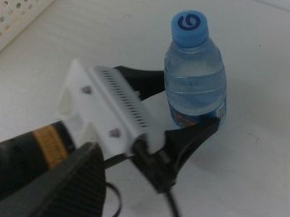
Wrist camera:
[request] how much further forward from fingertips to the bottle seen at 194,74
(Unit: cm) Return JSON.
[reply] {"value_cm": 20.1}
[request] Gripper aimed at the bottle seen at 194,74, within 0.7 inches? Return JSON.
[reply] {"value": false}
